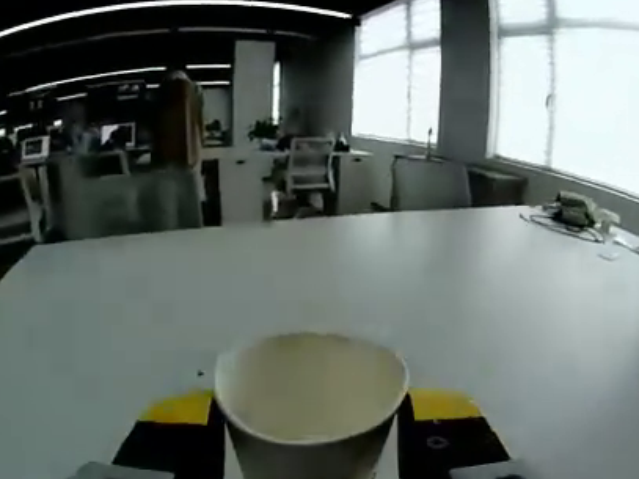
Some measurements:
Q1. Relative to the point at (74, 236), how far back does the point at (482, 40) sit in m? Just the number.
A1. 1.44

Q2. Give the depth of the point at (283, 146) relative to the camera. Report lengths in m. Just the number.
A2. 3.44

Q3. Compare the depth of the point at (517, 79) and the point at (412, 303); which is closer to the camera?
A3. point at (412, 303)

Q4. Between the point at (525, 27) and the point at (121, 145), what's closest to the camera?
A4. point at (525, 27)

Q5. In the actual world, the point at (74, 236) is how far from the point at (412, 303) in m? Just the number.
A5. 0.93

